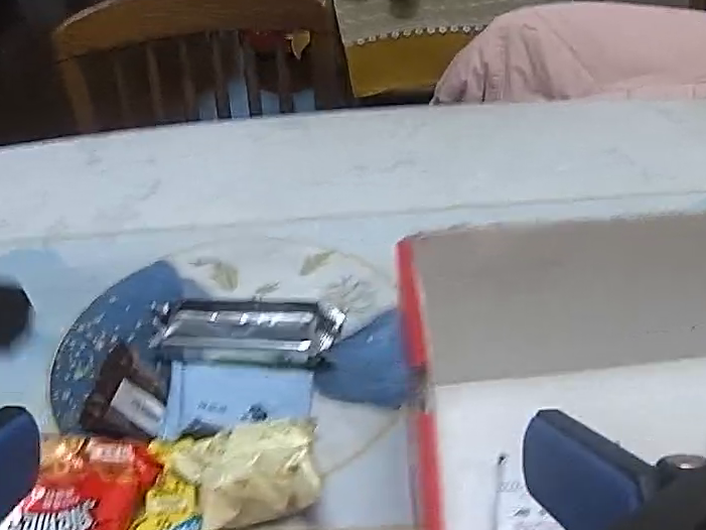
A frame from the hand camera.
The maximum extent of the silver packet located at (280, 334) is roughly 5 inches.
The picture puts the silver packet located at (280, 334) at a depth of 18 inches.
